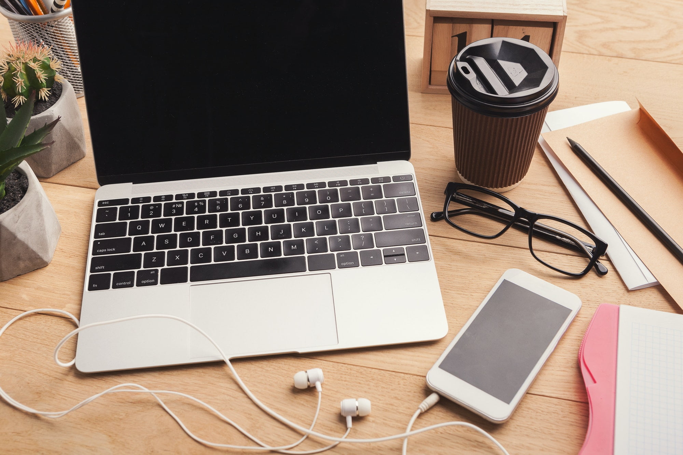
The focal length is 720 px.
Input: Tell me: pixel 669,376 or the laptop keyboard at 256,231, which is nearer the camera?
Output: pixel 669,376
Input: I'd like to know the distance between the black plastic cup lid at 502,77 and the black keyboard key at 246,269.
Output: 10.0 inches
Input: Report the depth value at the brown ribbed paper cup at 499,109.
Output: 21.8 inches
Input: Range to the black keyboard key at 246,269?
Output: 22.5 inches
